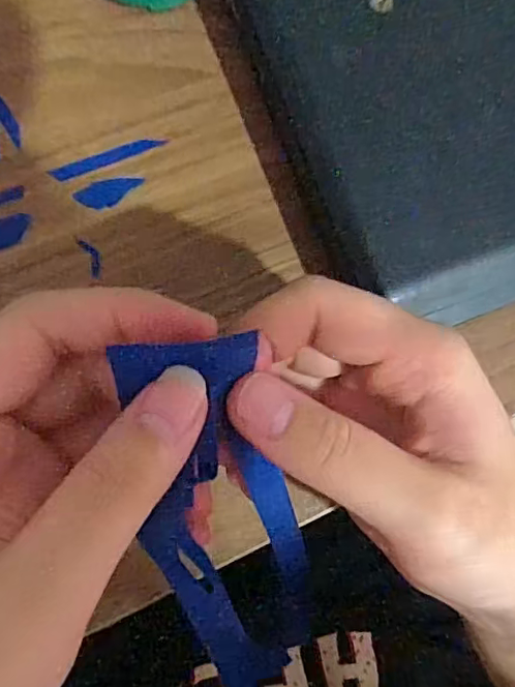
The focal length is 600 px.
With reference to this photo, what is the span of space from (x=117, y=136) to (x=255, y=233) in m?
0.069

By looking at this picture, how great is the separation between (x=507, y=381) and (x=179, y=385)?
0.186 metres

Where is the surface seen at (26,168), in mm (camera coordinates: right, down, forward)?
(-92, -70, 247)

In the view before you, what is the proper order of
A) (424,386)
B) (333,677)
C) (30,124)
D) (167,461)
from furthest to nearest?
(333,677), (30,124), (424,386), (167,461)

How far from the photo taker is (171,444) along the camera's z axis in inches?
4.93

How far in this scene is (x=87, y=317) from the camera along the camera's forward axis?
5.49 inches

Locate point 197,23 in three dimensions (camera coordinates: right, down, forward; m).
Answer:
(-0.025, -0.135, 0.263)

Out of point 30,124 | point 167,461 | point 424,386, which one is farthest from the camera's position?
point 30,124

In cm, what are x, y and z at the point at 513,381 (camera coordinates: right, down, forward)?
(11.5, 1.7, 26.3)

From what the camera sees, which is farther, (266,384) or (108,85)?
(108,85)

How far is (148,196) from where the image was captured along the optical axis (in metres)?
0.250

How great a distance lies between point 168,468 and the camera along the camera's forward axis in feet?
0.414

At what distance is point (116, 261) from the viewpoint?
25.5cm

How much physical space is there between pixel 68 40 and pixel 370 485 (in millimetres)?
225

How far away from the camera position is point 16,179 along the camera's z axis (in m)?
0.246

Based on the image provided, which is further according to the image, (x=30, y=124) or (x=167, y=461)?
(x=30, y=124)

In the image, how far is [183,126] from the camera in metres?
0.256

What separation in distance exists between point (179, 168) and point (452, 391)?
0.505 ft

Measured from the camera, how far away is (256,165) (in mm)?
257

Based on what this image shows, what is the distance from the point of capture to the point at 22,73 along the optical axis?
0.832ft

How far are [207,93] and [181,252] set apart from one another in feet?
0.222

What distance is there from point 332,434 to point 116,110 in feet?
0.601
